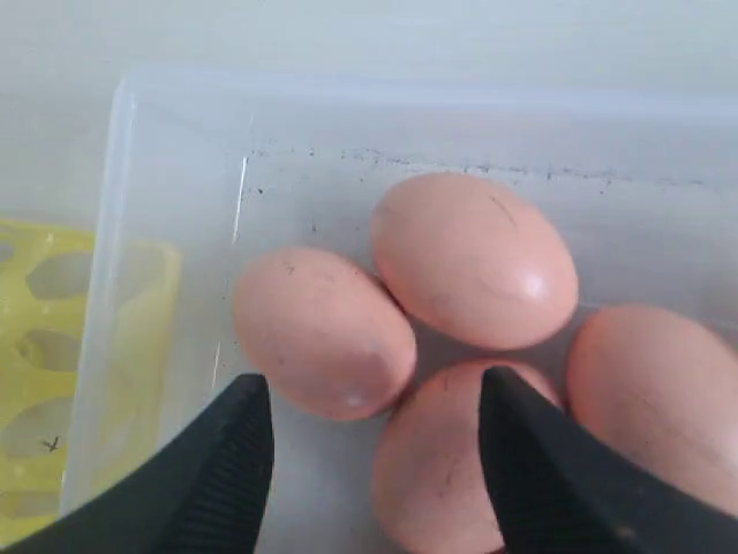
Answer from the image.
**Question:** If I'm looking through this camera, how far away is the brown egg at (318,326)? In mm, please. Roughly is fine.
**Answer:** roughly 148 mm

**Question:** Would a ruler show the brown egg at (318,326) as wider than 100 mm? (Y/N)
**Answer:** N

